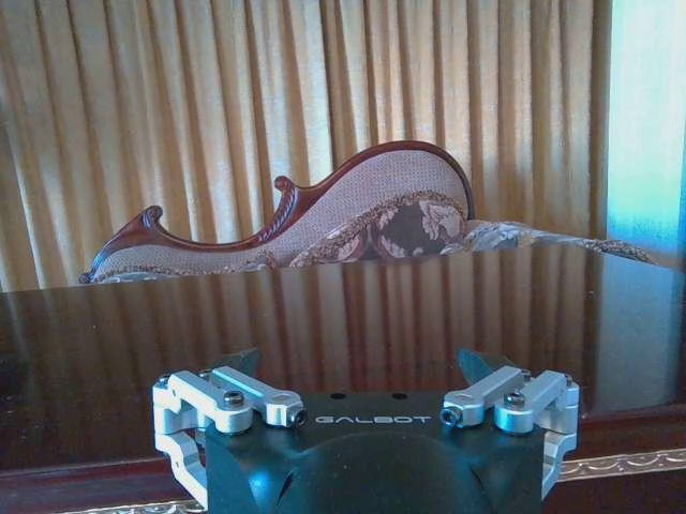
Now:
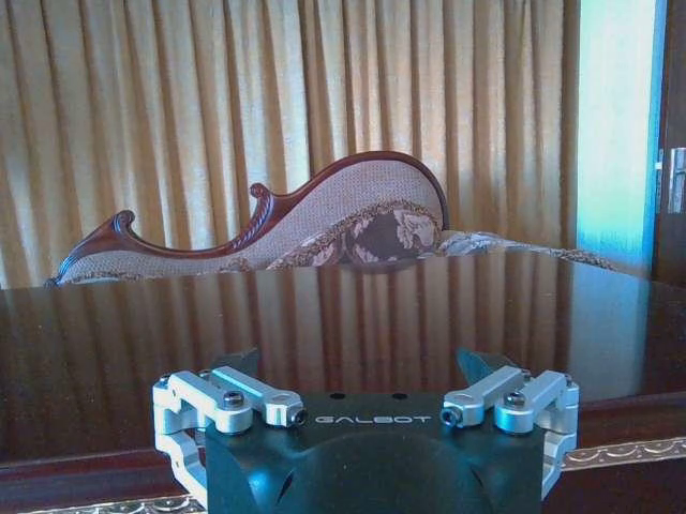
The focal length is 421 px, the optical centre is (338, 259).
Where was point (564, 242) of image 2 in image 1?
[593, 229]
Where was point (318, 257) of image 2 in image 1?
[344, 249]
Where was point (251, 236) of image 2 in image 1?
[276, 228]
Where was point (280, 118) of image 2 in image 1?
[302, 110]
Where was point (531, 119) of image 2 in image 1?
[558, 103]
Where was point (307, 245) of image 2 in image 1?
[332, 237]
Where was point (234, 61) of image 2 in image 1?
[255, 54]
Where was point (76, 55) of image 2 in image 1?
[102, 53]
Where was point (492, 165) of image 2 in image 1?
[518, 151]
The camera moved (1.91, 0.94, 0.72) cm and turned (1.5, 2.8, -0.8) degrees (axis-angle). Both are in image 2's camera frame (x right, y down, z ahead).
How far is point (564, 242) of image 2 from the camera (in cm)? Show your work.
In image 1: (593, 229)
Lens distortion: small
Without the rotation = (593, 229) rotated by (-1.5, -2.8, 0.8) degrees = (566, 244)
Shift in x = 566 - 564 = 2 px, too small to triangulate
Depth by eye ≈ 246.0 cm
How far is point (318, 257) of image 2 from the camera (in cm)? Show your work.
In image 1: (344, 249)
Lens distortion: small
Without the rotation = (344, 249) rotated by (-1.5, -2.8, 0.8) degrees = (323, 260)
Shift in x = 323 - 318 = 5 px, too small to triangulate
Depth by eye ≈ 153.4 cm
